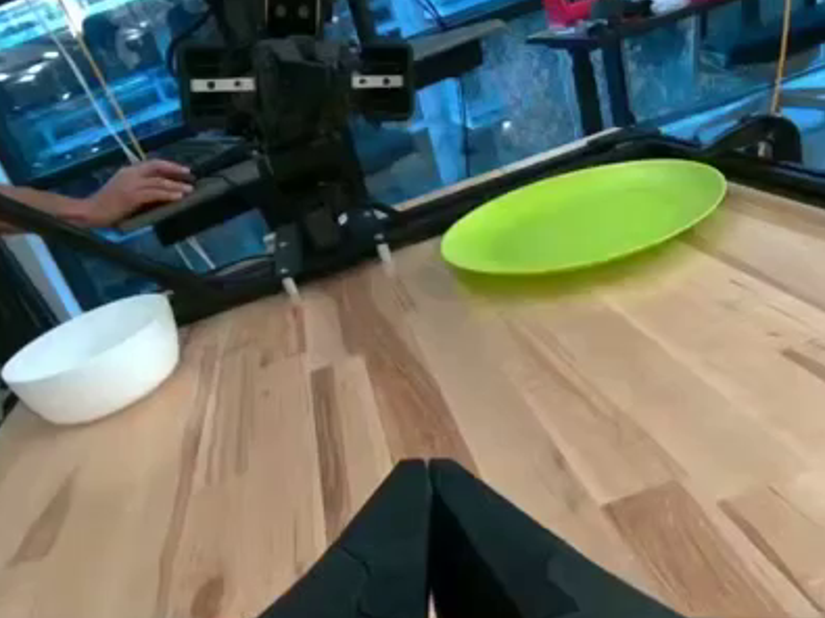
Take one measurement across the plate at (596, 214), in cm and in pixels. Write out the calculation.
True size ≈ 24.5 cm
Edges: (441, 251), (726, 185)
Size in the image = √((726 − 441)² + (251 − 185)²) = 293 px
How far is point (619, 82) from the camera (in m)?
3.48
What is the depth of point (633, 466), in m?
0.34
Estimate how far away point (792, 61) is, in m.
3.52
